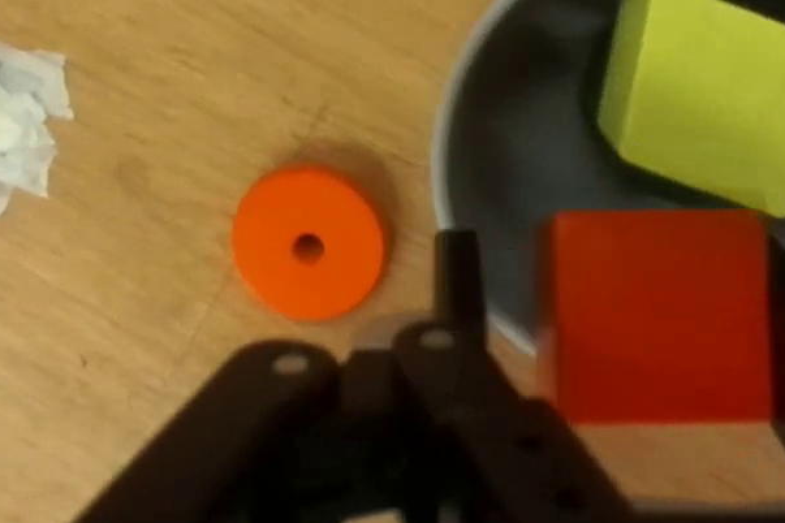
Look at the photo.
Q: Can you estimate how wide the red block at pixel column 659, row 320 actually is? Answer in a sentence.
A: The breadth of the red block at pixel column 659, row 320 is about 0.035 meters.
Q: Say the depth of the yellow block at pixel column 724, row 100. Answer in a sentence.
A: The yellow block at pixel column 724, row 100 has a depth from the camera of 0.159 meters.
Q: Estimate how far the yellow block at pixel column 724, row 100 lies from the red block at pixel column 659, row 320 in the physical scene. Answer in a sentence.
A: The estimated distance from the yellow block at pixel column 724, row 100 to the red block at pixel column 659, row 320 is 0.038 meters.
